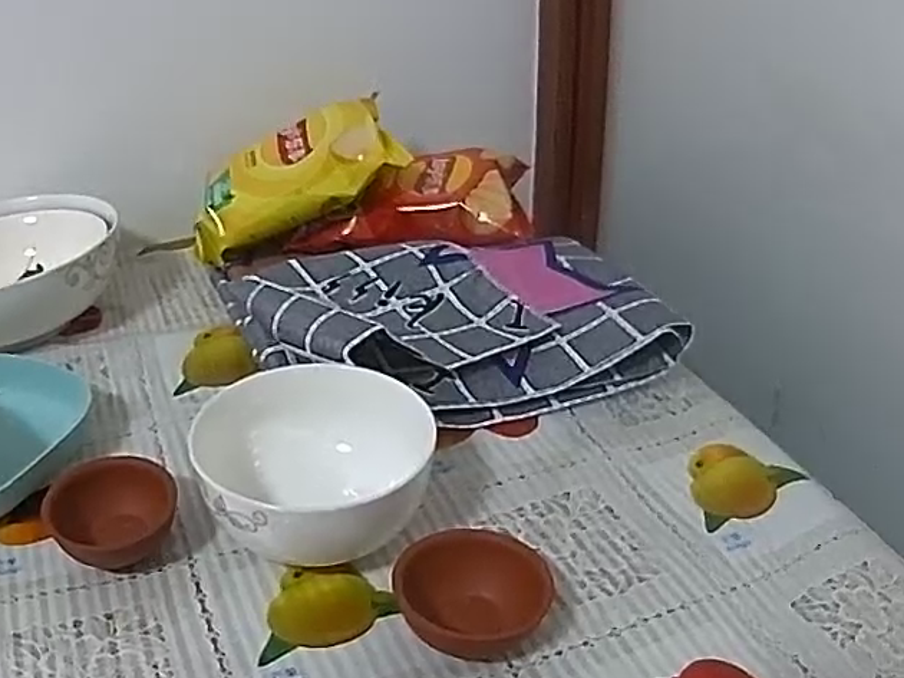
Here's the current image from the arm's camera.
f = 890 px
Moving the plain white bowl located at (312, 458) away from the photo's centre by pulling: which side is the puller on, right or left?

Left.

If you were aiming the camera, would you swing it left or right to put the blue plate located at (25, 407) dead centre?

Left.

